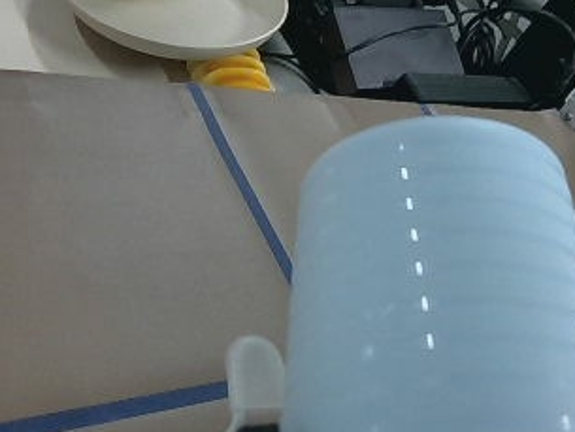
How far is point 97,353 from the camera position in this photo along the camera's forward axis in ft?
1.48

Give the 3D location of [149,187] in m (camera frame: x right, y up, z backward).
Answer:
(-0.082, 0.018, -0.545)

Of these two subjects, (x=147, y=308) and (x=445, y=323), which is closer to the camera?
(x=445, y=323)

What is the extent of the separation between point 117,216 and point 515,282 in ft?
1.30

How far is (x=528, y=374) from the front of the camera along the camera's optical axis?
0.14 meters

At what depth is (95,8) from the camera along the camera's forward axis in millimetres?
744

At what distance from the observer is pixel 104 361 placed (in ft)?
1.47

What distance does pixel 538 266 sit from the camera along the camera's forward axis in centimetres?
14.9

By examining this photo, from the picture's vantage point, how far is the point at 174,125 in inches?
23.46

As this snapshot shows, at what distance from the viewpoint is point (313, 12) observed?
834 millimetres

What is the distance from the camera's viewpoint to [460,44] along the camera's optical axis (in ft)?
2.95

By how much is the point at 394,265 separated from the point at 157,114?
1.532 ft

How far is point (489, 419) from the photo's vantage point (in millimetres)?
131

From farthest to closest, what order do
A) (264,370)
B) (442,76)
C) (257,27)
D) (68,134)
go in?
(442,76)
(257,27)
(68,134)
(264,370)

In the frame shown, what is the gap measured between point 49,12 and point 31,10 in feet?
0.05

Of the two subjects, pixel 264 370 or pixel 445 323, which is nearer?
pixel 445 323

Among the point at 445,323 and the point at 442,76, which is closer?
the point at 445,323

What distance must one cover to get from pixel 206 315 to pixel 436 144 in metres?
0.35

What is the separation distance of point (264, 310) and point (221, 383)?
0.206 ft

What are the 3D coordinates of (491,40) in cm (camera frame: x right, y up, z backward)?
(22.1, 19.1, -92.8)

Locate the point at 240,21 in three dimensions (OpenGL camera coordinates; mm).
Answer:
(-42, 173, -780)

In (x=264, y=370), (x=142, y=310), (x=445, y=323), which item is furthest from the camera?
(x=142, y=310)

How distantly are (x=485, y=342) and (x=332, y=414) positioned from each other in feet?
0.09
